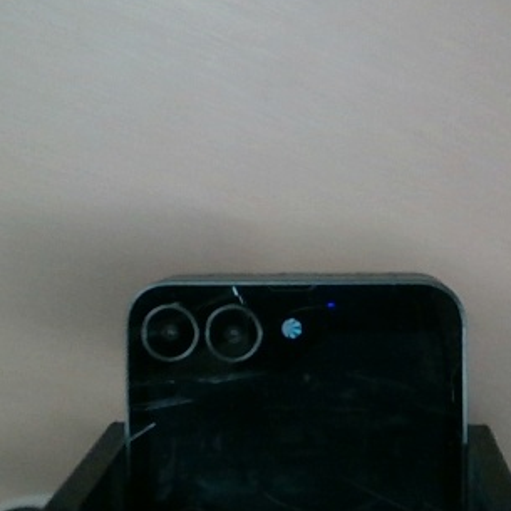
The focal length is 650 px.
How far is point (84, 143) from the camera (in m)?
0.194
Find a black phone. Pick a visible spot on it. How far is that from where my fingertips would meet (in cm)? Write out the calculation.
Where the fingertips would meet: at (299, 448), depth ≈ 16.4 cm
Black phone: at (295, 404), depth ≈ 13.2 cm
Ahead = object depth - fingertip depth = 13.2 - 16.4 = -3.2 cm
Right of the fingertips ≈ 0.1 cm
Down from the fingertips ≈ -2.1 cm
Straight-line distance = √(ahead² + right² + down²) = √((-3.2)² + 0.1² + (-2.1)²) = 3.8 cm
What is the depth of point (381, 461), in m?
0.132
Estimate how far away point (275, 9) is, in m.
0.195
